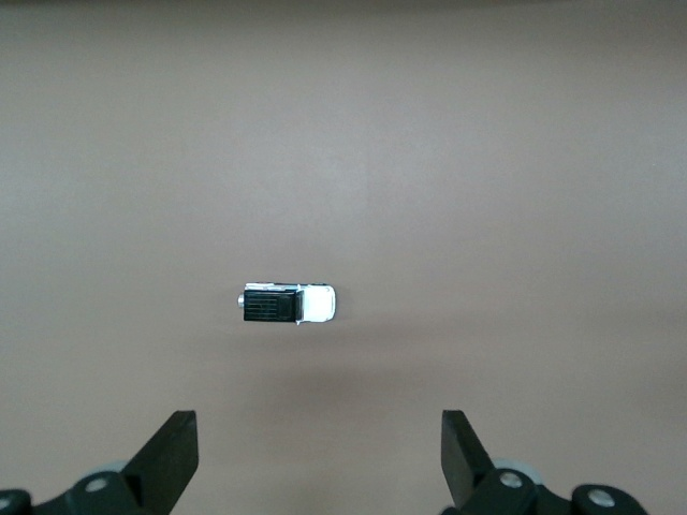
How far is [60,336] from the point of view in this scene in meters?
0.601

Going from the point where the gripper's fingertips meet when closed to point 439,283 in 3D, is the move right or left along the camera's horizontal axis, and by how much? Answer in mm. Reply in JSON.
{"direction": "right", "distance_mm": 143}

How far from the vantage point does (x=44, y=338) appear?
601 mm

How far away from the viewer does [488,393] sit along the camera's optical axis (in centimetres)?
60.6

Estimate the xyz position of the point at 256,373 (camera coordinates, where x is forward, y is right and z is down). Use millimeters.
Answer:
(605, -132, 163)

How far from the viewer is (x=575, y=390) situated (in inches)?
23.85

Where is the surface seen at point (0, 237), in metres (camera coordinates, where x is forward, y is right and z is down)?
(0.591, -0.496, -0.035)

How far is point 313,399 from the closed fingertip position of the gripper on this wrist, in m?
0.466

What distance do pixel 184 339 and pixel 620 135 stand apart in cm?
68.7

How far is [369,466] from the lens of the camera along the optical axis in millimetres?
614

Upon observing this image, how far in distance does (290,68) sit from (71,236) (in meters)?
0.393

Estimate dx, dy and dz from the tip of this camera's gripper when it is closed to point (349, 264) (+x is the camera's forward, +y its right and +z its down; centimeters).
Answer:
(43.0, 1.4, -5.9)

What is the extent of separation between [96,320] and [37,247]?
0.133 m

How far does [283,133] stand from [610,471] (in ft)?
2.259

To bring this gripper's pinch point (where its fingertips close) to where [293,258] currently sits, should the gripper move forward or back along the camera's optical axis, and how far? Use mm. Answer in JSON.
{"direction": "forward", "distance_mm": 429}

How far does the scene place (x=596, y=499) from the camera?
0.312 feet

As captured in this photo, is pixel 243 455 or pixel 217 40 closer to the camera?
pixel 217 40

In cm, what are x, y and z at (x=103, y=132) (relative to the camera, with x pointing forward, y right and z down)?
(58.1, -34.2, -18.3)

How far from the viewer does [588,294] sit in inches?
23.47

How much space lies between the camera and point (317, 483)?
0.616 metres

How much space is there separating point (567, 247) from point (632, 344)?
0.175 metres

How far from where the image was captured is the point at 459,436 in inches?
5.05

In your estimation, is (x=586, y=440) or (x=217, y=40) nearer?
(x=217, y=40)

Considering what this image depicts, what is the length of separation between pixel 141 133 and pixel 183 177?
0.277 feet
